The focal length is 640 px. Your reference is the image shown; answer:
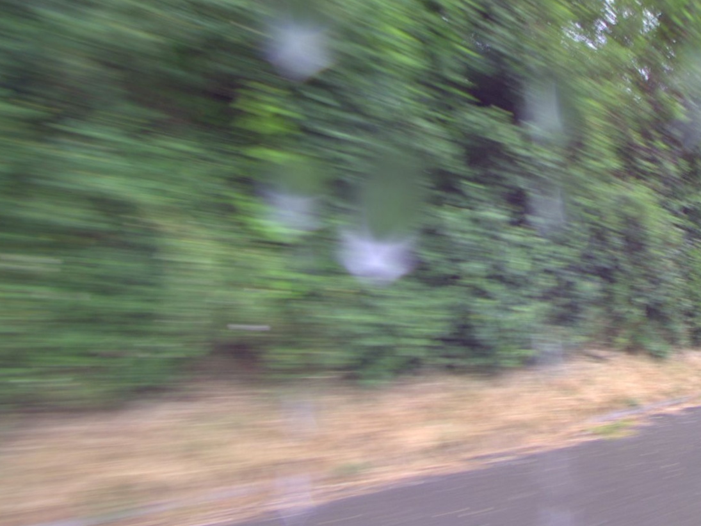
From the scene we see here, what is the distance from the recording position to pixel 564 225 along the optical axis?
7156 millimetres

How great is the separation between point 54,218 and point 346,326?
219 centimetres

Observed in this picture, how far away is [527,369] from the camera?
273 inches

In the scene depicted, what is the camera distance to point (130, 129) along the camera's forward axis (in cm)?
501

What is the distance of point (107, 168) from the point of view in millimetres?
4561

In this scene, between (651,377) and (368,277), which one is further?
(651,377)

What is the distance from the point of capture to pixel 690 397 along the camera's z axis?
7.67 metres

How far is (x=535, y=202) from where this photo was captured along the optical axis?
7.02 metres

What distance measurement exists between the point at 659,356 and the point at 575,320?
1764 mm

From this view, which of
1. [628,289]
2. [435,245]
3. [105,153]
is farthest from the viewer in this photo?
[628,289]

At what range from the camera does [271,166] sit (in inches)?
214

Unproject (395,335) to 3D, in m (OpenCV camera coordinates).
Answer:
(0.41, 0.62, 5.64)

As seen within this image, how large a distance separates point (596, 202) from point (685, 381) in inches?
107

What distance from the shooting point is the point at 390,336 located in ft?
18.2

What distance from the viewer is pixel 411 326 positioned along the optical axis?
5.74 m

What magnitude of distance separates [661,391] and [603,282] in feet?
4.96

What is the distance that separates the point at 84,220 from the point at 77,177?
0.31 meters

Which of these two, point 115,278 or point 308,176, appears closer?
point 115,278

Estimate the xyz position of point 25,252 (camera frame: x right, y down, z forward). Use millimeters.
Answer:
(-2100, -55, 4566)

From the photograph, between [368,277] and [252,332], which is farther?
[368,277]

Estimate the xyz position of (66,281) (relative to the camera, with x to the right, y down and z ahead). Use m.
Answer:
(-1.84, 0.13, 4.50)

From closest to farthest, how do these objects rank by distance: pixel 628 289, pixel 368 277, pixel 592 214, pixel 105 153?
pixel 105 153 → pixel 368 277 → pixel 592 214 → pixel 628 289

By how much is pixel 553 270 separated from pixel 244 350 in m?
3.67
